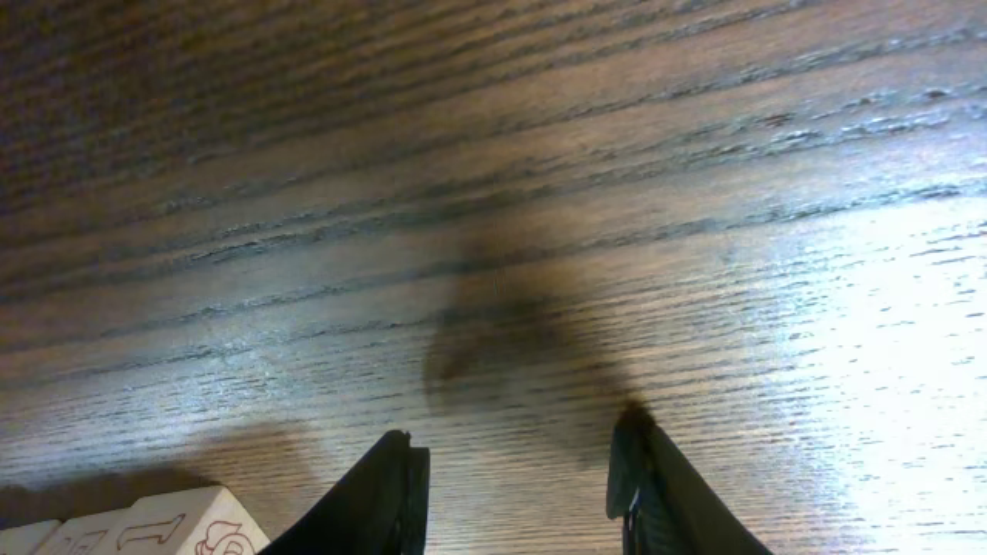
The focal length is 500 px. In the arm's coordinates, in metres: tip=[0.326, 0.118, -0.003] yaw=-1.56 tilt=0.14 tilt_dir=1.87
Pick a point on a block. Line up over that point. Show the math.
Block: at (182, 523)
Going straight down, the gripper lands at: (493, 430)
Offset right in the picture ≈ -0.072 m
Offset up in the picture ≈ -0.030 m
Picture right, in the arm's axes = (cos(yaw), sin(yaw)) = (cos(-1.56), sin(-1.56)) = (0.011, -1.000)
Picture up, in the arm's axes = (-sin(yaw), cos(yaw)) = (1.000, 0.011)
Move = offset right × picture right + offset up × picture up = -0.072 × (0.011, -1.000) + (-0.030) × (1.000, 0.011) = (-0.031, 0.072) m
Target = tip + move = (0.326, 0.118) + (-0.031, 0.072) = (0.295, 0.190) m
Distance to move = √((-0.031)² + 0.072²) = 0.078 m
Lined up before moving (within 0.02 m)? 0.078 ≥ 0.02, so no
